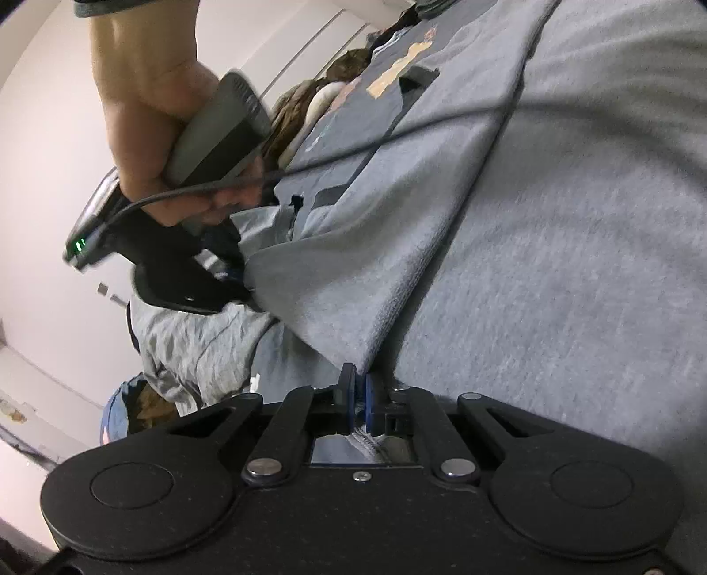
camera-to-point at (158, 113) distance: 12.6 cm
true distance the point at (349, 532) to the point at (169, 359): 41.1 cm
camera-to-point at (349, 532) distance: 4.5 cm
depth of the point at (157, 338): 36.7 cm
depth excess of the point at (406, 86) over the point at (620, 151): 26.3 cm
